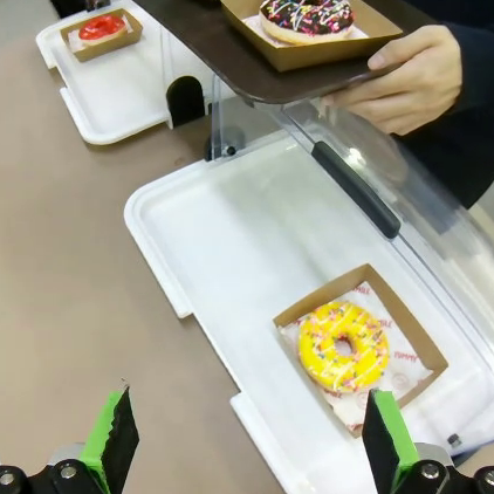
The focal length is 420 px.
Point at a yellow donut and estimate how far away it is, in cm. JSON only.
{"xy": [335, 321], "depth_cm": 41.2}
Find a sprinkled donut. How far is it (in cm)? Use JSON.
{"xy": [303, 19], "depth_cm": 32.9}
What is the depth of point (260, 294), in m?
0.463
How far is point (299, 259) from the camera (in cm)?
48.4
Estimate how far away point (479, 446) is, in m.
0.311
